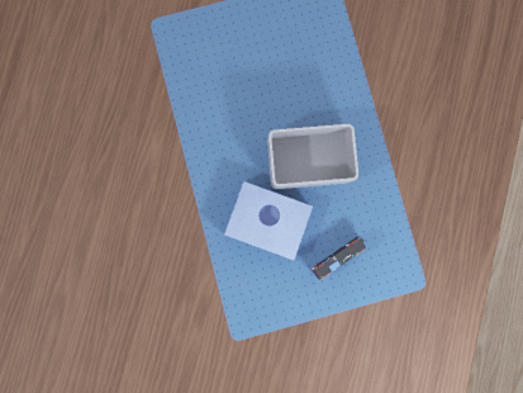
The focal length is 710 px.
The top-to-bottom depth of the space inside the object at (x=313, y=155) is 68 millimetres.
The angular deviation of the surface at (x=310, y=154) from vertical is 90°.
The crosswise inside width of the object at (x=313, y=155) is 73 millimetres.
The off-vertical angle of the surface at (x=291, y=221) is 90°.
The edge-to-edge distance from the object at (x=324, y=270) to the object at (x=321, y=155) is 80 millimetres.
